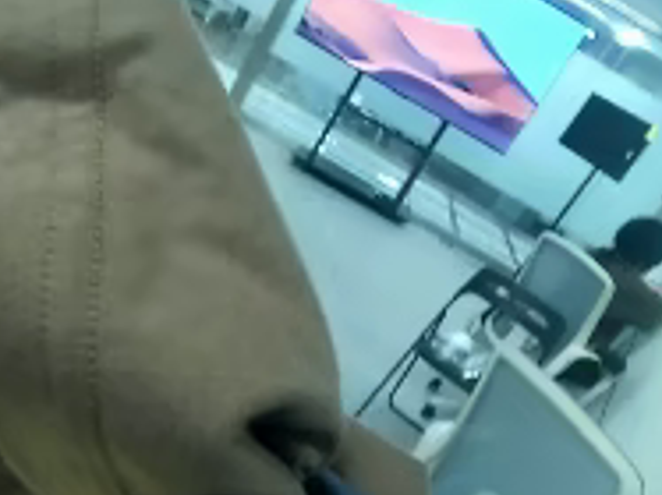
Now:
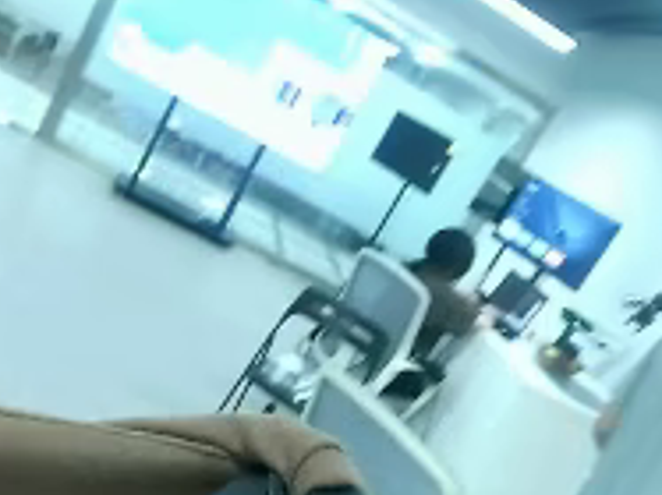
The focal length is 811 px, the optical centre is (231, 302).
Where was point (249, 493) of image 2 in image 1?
on the gripper
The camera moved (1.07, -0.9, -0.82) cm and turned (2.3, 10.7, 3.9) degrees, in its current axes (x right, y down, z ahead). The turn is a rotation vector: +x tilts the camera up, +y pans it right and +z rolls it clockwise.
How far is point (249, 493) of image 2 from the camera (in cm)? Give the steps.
Match in image 1: it moves with the camera, so can't triangulate
Depth ≈ 14.0 cm
